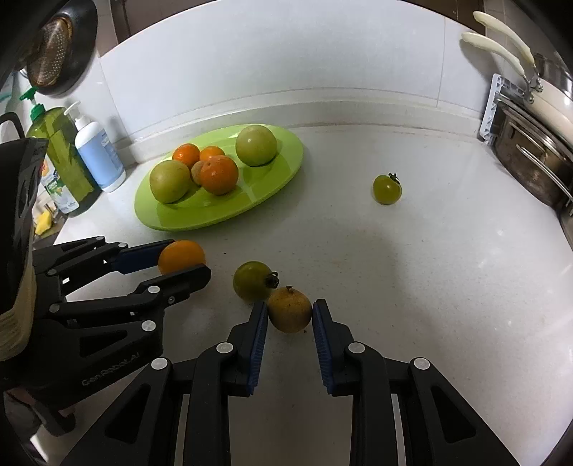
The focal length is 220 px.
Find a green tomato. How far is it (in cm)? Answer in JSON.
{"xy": [253, 281], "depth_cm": 13.7}
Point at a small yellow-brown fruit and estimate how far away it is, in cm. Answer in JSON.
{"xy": [289, 310], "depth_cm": 11.5}
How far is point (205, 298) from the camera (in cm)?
15.8
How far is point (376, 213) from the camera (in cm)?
19.2
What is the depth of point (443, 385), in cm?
5.1
